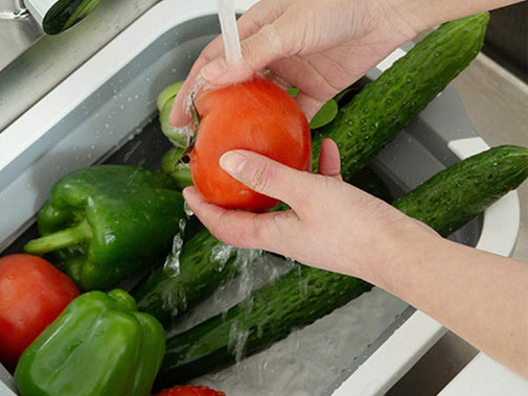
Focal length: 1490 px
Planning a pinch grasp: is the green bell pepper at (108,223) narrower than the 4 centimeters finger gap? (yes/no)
no
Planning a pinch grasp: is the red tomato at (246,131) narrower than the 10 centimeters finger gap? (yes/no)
yes
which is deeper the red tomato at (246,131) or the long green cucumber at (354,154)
The long green cucumber, by depth.
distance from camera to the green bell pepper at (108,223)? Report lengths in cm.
Looks like 89.0 centimeters.
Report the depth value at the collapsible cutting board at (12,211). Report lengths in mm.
The camera is 911 millimeters from the collapsible cutting board at (12,211).
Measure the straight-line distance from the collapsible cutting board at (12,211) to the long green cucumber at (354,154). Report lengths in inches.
It's about 8.4 inches.
